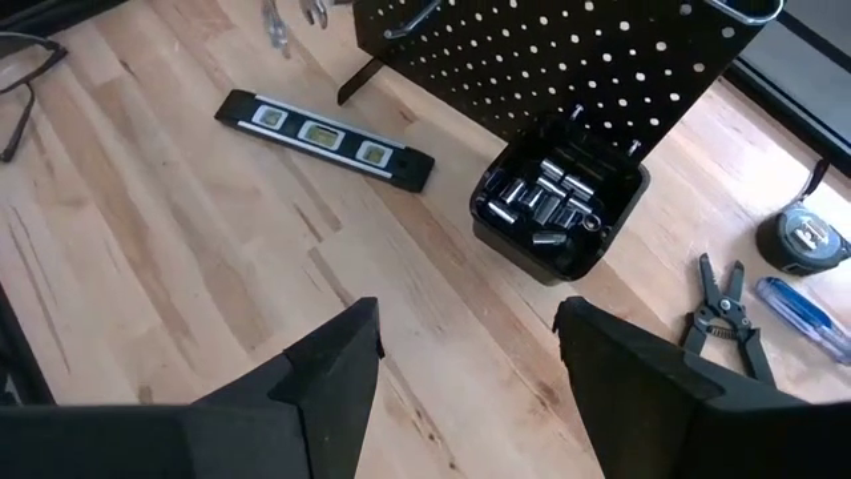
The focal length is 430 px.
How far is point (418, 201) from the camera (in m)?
0.42
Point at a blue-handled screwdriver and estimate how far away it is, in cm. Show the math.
Location: (807, 317)
Opposite edges: (798, 331), (818, 305)
Size in pixels = √((818 - 798)² + (331 - 305)²) = 33 px
True size ≈ 3.0 cm
Depth = focal length × true size / size in pixels = 430 × 3.0 / 33 = 39.1 cm
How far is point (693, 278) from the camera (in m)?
0.41
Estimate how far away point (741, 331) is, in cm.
38.1
